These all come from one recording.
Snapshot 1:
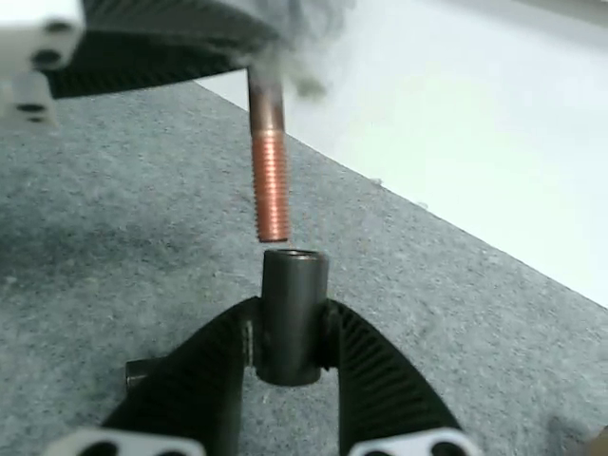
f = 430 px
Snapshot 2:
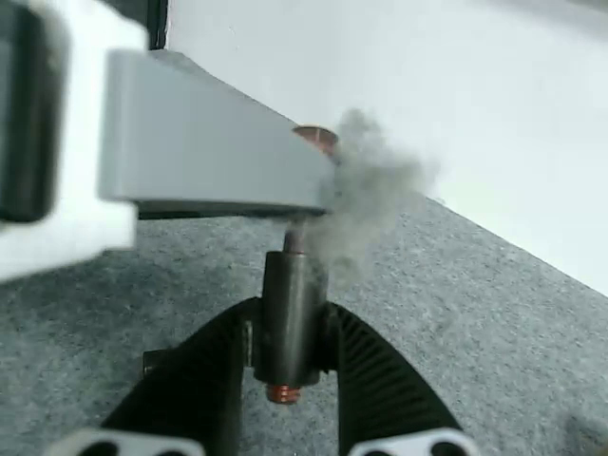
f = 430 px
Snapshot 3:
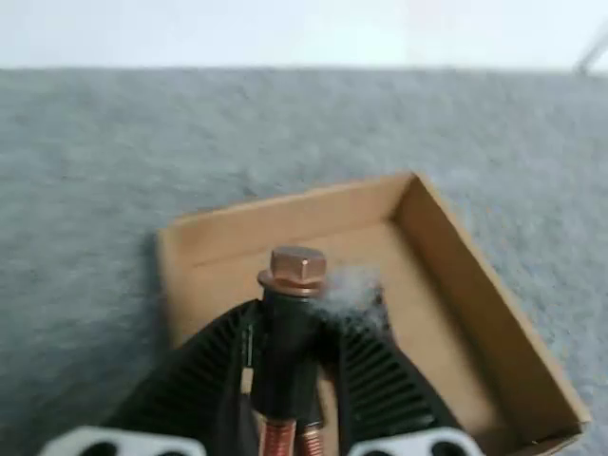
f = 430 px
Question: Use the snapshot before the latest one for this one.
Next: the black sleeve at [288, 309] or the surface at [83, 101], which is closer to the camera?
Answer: The surface at [83, 101]

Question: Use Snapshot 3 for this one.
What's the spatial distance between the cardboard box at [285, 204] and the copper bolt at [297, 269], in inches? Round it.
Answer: 5 inches

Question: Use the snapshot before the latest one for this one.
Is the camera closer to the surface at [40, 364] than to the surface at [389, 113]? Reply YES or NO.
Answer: YES

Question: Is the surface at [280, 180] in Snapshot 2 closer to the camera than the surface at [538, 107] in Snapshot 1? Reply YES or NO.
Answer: YES

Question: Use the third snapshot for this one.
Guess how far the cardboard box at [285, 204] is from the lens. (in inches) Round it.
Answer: 9 inches

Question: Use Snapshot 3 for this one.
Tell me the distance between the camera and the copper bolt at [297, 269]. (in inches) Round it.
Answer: 5 inches

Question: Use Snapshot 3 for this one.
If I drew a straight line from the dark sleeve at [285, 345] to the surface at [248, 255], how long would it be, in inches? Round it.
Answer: 6 inches

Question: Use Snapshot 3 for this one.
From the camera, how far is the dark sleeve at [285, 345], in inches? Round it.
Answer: 5 inches

